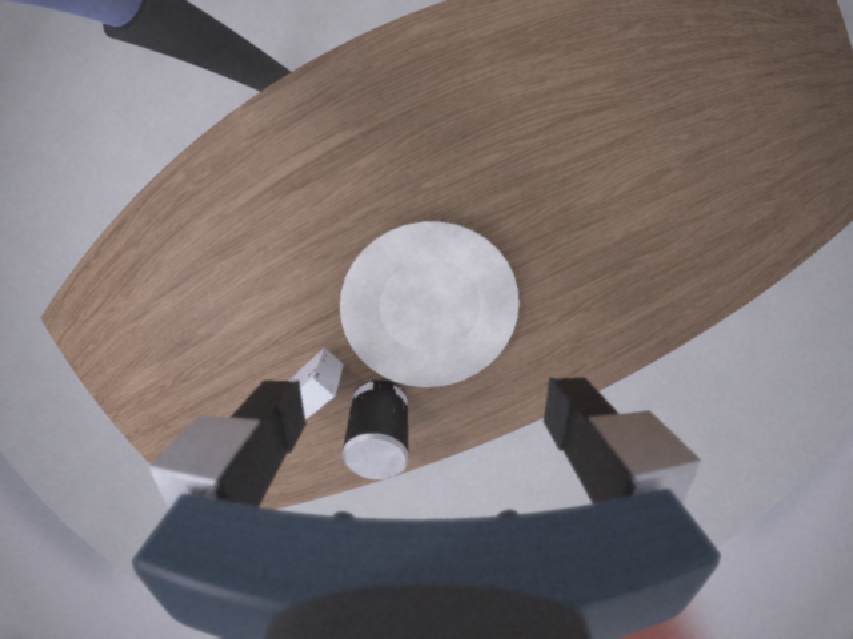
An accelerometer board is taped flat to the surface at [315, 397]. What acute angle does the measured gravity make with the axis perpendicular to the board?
0°
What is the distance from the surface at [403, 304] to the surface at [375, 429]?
143 mm
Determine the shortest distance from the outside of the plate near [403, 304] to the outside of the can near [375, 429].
10 mm
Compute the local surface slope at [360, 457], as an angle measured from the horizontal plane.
0°
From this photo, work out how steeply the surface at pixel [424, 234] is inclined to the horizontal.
14°
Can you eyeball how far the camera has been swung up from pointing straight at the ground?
25°
